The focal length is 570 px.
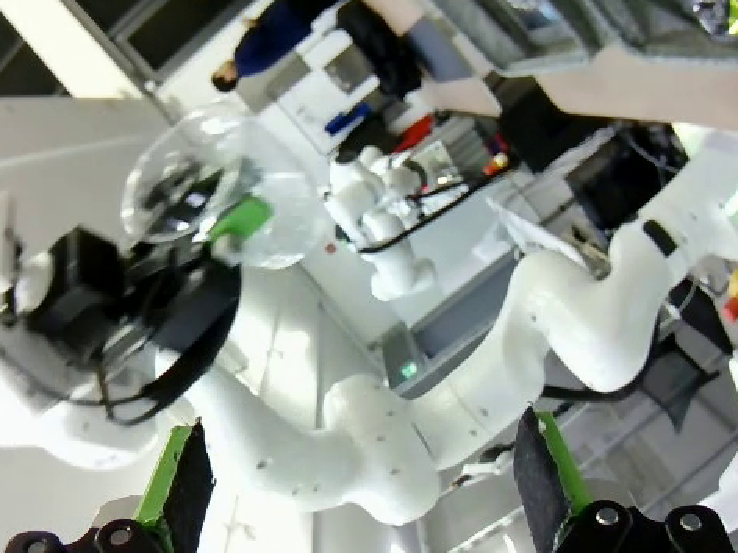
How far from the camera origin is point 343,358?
5157mm

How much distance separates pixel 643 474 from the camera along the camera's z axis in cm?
283.8

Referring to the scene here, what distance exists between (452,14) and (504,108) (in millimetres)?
1036

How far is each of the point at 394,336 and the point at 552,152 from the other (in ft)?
13.910

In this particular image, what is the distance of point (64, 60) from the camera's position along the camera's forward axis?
16.535 feet

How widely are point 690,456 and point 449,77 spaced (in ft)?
7.834

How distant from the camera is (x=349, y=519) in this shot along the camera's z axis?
322.2cm

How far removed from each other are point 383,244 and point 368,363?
4.230 m

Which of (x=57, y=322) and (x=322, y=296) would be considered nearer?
(x=57, y=322)

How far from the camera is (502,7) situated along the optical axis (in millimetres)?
715

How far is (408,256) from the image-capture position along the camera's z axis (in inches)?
66.40

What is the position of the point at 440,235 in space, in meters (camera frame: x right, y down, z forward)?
(0.325, -0.188, 2.601)

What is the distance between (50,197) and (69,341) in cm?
287.0

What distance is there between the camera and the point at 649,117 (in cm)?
60.8

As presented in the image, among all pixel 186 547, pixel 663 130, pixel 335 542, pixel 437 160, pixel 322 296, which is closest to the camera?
pixel 186 547

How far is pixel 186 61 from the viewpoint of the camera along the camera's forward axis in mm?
5433

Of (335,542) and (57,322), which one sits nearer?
(57,322)

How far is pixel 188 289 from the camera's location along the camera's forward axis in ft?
1.024

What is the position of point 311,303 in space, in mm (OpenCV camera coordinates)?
(-551, 266, 5550)

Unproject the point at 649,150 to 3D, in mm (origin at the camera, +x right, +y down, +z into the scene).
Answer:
(1303, -574, 2395)

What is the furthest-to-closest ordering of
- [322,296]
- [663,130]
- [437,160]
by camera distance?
[322,296]
[663,130]
[437,160]

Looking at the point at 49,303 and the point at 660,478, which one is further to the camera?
the point at 660,478

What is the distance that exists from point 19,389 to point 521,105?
1.675m
